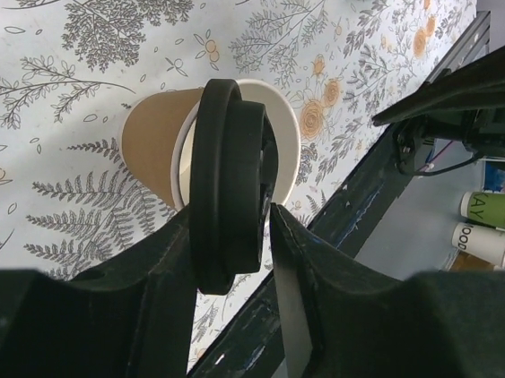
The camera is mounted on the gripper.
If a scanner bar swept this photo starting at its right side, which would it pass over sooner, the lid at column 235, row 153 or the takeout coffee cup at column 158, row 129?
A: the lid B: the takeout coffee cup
A: the lid

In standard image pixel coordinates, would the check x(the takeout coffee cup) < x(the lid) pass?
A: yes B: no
A: yes

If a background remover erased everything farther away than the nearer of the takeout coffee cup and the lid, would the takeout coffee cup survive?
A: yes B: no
B: no

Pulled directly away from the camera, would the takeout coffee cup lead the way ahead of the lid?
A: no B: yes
B: yes

